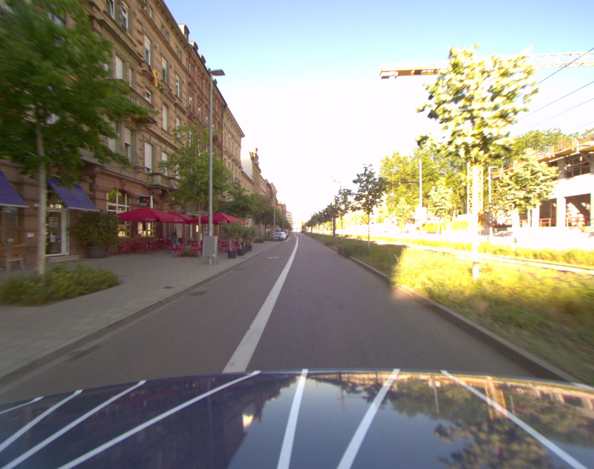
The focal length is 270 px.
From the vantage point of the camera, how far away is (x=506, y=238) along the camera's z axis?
71.6ft

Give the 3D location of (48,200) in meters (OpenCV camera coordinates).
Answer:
(-12.07, -1.64, 13.56)

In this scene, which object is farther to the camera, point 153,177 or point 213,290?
point 153,177

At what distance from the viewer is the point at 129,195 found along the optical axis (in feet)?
55.6

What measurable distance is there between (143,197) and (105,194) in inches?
114

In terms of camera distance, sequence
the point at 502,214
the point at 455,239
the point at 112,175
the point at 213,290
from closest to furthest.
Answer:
the point at 213,290
the point at 112,175
the point at 455,239
the point at 502,214

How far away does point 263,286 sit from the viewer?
856cm

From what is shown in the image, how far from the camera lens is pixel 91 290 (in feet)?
21.5

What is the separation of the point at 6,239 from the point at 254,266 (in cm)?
920

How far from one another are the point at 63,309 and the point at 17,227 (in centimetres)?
783

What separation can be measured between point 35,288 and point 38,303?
767 mm

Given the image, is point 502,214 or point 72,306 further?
point 502,214

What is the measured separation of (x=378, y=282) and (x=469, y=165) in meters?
4.01

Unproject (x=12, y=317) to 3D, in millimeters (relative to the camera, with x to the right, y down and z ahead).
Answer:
(-5242, 1526, 5179)

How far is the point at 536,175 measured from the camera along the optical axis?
15654 mm

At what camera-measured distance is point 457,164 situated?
60.5 metres

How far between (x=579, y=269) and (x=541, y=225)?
120ft

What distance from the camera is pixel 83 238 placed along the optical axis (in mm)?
12941

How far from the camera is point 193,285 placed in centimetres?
836

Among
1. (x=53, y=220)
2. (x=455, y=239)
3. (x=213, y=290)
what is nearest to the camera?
(x=213, y=290)

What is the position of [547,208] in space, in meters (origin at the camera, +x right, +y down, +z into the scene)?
(38.62, -3.90, 40.41)

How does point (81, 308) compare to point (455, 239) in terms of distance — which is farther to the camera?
point (455, 239)

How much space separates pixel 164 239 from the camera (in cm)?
2120
